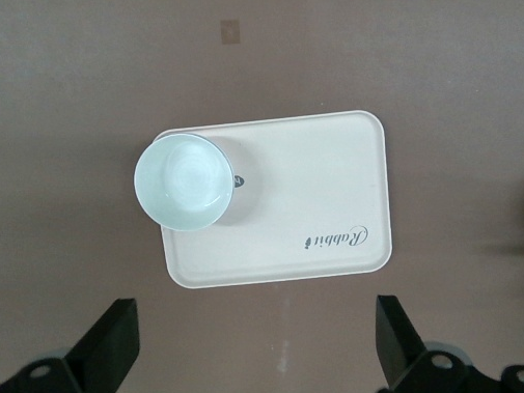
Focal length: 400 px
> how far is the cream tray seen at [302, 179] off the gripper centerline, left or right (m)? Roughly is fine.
Right 0.03m.
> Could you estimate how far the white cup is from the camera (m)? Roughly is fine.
Roughly 0.52m.
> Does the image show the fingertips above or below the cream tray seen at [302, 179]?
Below.
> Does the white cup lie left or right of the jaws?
Left.
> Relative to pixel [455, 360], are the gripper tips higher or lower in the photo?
Higher.
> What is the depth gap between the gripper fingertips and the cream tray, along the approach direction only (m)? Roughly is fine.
Roughly 0.37m.
